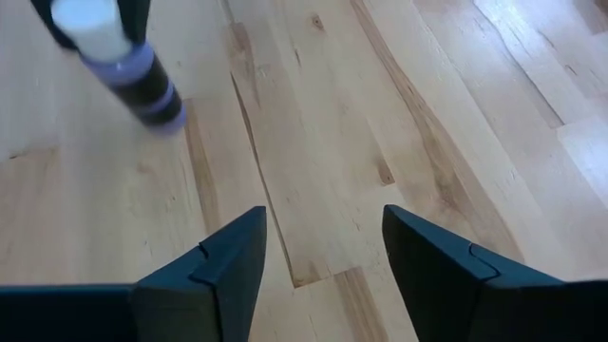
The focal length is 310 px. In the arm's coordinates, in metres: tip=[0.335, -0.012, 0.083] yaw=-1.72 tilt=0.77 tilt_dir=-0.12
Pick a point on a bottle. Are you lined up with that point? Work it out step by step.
Bottle: at (127, 70)
Where the gripper would land, going straight down: (323, 257)
Offset right in the image: about -0.097 m
Offset up in the image: about 0.078 m
Image right, in the arm's axes = (cos(yaw), sin(yaw)) = (cos(-1.72), sin(-1.72)) = (-0.149, -0.989)
Image up, in the arm's axes = (-sin(yaw), cos(yaw)) = (0.989, -0.149)
Move = offset right * image right + offset up * image up = -0.097 * (-0.149, -0.989) + 0.078 * (0.989, -0.149) = (0.092, 0.084) m
New position = tip + move = (0.335, -0.012) + (0.092, 0.084) = (0.427, 0.072) m
Distance to move = sqrt(0.092^2 + 0.084^2) = 0.125 m
Lined up (within 0.02 m)? 0.125 >= 0.02, so no
